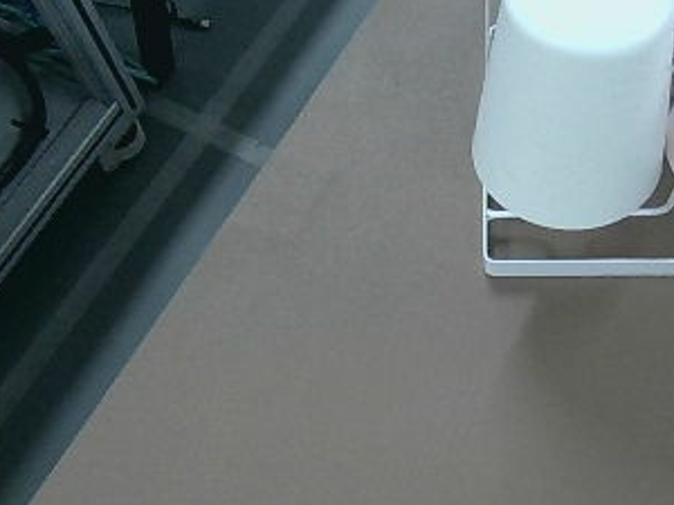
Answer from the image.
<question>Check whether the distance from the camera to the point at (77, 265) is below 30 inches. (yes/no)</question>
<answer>No</answer>
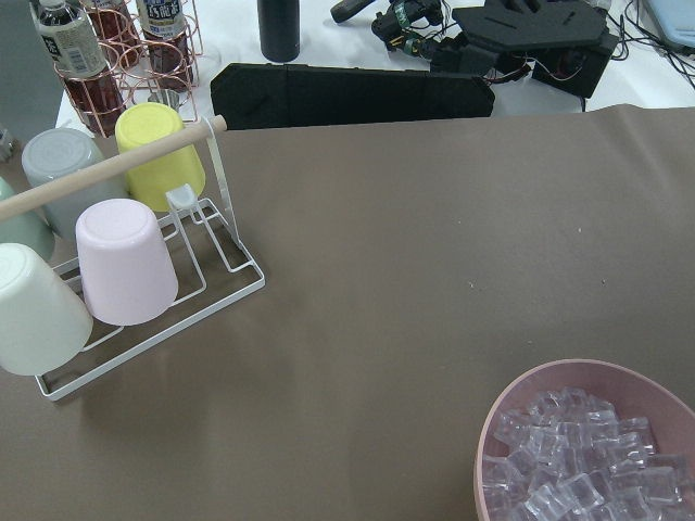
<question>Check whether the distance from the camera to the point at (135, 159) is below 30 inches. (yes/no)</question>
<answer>Yes</answer>
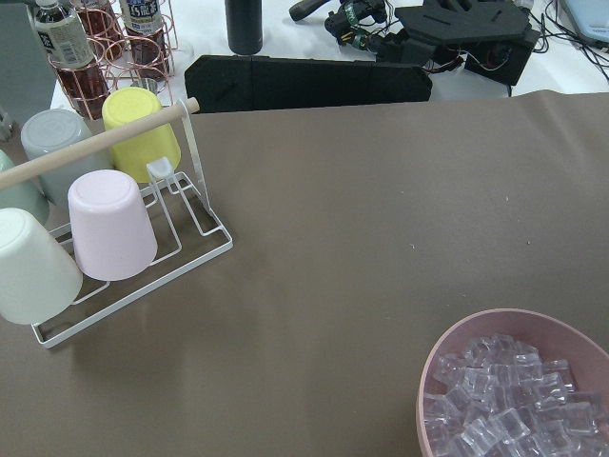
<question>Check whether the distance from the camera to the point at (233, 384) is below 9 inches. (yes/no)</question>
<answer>No</answer>
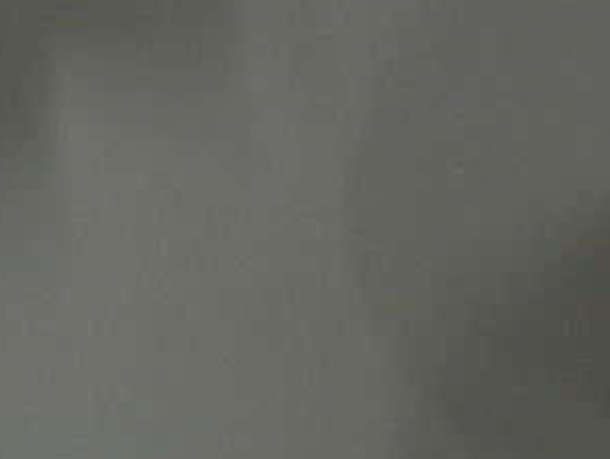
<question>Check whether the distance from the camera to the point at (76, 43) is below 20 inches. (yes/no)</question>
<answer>Yes</answer>
